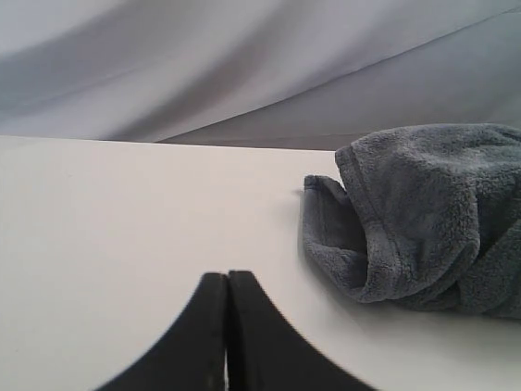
- the towel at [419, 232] lateral displacement relative to the gripper: Right: 146 mm
- the towel forward offset from the gripper tips along the tool axis: 213 mm
